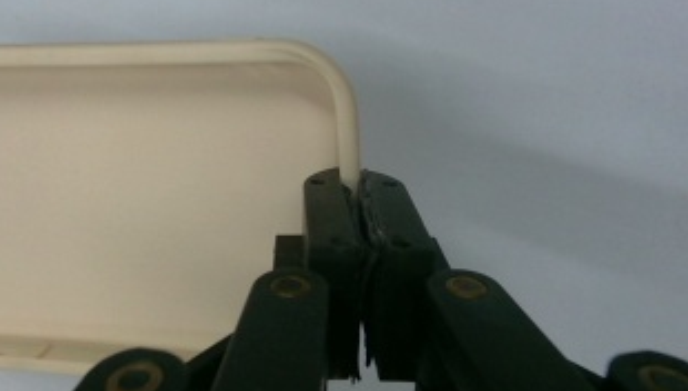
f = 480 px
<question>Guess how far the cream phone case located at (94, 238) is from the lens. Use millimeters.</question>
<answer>Around 100 mm.</answer>
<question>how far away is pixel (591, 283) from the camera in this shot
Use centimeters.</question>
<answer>I'd estimate 15.4 cm.</answer>
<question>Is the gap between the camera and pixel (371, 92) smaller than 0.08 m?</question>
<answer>no</answer>
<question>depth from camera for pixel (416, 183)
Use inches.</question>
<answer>About 6.5 in.</answer>
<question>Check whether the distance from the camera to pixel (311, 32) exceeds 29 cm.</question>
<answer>no</answer>
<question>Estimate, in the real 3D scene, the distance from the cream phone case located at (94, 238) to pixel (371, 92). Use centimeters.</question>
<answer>I'd say 10.4 cm.</answer>
